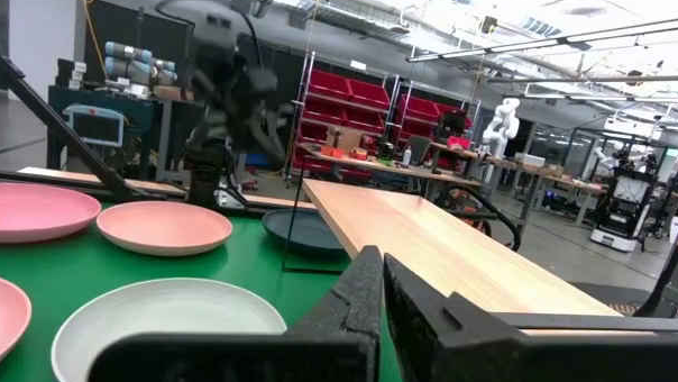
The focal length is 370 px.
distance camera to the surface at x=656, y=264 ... 4.4 m
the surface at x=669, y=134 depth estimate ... 5.0 m
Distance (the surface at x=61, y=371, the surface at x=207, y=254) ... 0.3 m
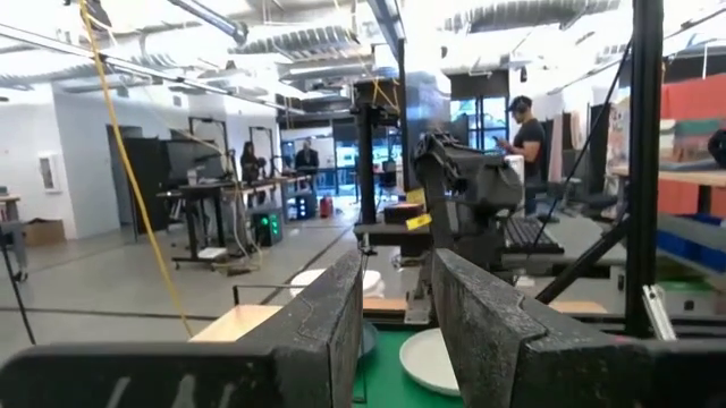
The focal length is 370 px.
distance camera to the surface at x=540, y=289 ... 0.9 m
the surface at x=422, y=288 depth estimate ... 0.9 m
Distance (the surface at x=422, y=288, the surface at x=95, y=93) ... 6.6 m
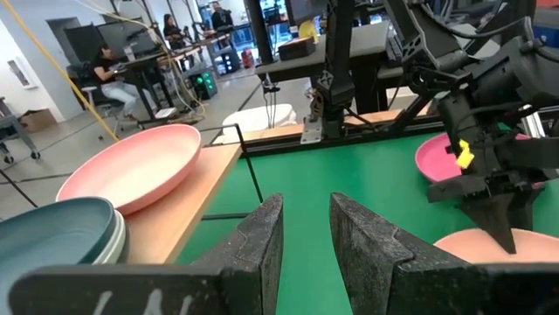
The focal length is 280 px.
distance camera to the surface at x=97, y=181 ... 0.4 m
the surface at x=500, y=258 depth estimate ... 0.3 m
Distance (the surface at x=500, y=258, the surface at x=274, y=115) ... 1.3 m
